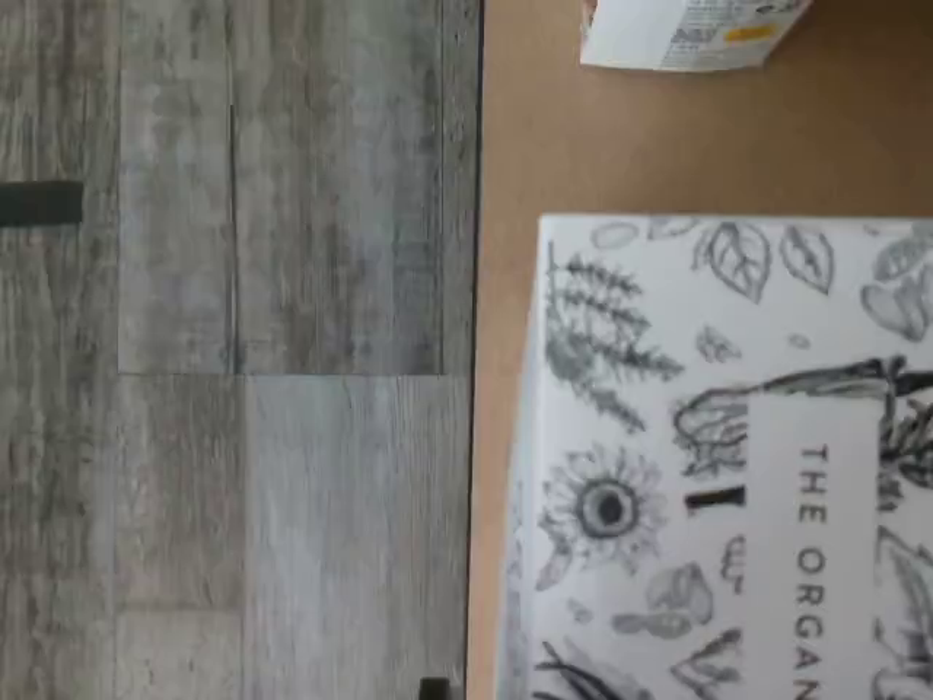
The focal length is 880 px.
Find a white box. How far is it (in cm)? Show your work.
Pixel: (649, 35)
Opposite edges: (583, 35), (783, 35)
Size in pixels = 783 - 583 = 200 px
True size ≈ 5.7 cm
Depth = focal length · true size / size in pixels = 880 · 5.7 / 200 = 25.1 cm
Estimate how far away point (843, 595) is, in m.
0.099
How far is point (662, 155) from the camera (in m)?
0.286
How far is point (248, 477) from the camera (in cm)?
36.5
